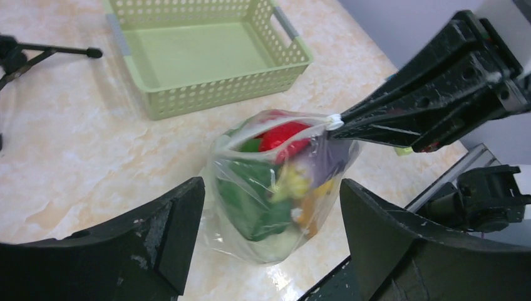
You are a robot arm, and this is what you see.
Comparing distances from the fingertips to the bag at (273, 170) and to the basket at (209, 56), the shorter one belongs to the bag.
